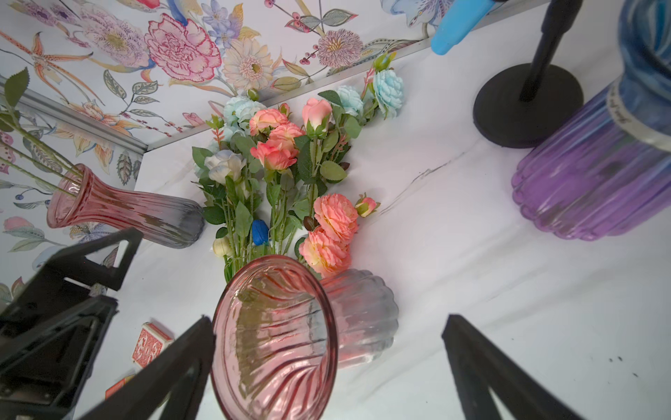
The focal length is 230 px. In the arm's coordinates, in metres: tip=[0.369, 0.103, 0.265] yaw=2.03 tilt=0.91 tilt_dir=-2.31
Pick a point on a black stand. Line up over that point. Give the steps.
Black stand: at (518, 117)
Going straight down, the gripper lands at: (410, 310)
Offset right in the image ≈ 0.160 m
Offset up in the image ≈ 0.218 m
Image right, in the arm's axes = (cos(yaw), sin(yaw)) = (cos(2.03), sin(2.03)) = (-0.443, 0.896)
Image up, in the arm's axes = (-sin(yaw), cos(yaw)) = (-0.896, -0.443)
Move = offset right × image right + offset up × image up = 0.160 × (-0.443, 0.896) + 0.218 × (-0.896, -0.443) = (-0.266, 0.047) m
Goal = tip + move = (0.369, 0.103) + (-0.266, 0.047) = (0.103, 0.150) m
Length of the move = √((-0.266)² + 0.047²) = 0.270 m
Lined up already (within 0.02 m)? 0.270 ≥ 0.02, so no
